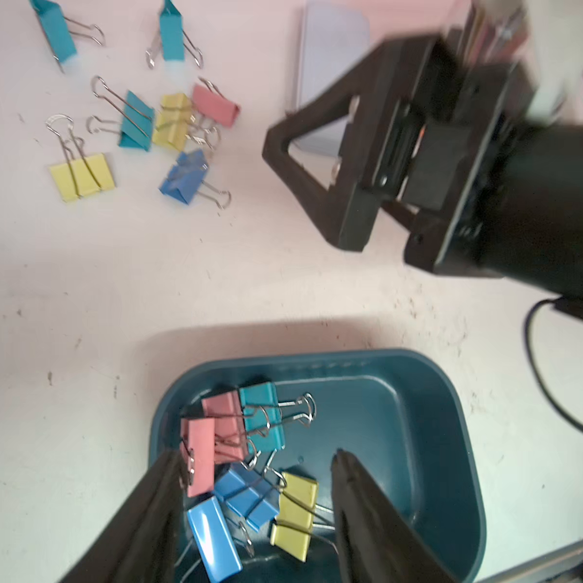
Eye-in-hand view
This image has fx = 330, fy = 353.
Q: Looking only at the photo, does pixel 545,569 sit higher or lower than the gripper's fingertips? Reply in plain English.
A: In the photo, pixel 545,569 appears lower than the gripper's fingertips.
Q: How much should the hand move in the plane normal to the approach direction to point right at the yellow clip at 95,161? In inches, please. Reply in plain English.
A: The in-plane displacement from the gripper axis to the yellow clip at 95,161 amounts to 6.1 inches left and 1.8 inches up.
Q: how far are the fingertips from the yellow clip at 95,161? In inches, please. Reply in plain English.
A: My estimate: 12.6 inches.
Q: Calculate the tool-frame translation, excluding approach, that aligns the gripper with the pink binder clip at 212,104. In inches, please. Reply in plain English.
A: It's 1.8 inches left and 3.7 inches up in the gripper's frame.
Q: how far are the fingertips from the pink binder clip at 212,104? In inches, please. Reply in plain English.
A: My estimate: 14.5 inches.
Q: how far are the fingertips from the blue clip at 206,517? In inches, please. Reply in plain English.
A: My estimate: 7.3 inches.
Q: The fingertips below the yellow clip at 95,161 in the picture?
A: Yes.
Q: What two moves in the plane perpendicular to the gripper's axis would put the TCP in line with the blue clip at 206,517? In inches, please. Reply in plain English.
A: The in-plane displacement from the gripper axis to the blue clip at 206,517 amounts to 1.4 inches left and 6.4 inches down.
